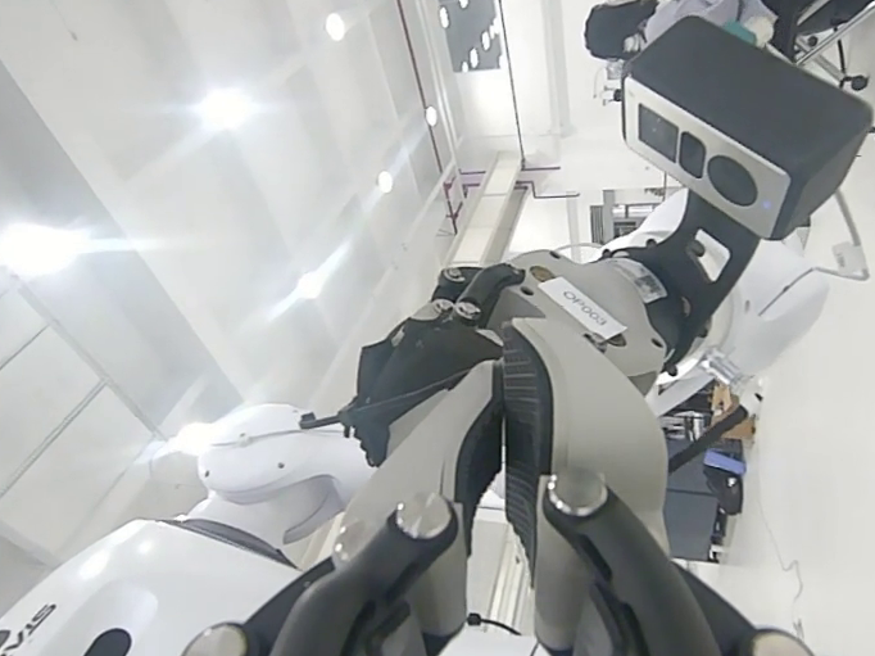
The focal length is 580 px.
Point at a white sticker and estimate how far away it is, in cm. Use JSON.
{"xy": [570, 295], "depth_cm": 22.3}
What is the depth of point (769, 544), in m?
3.701
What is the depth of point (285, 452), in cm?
55.2
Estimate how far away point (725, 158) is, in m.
0.161
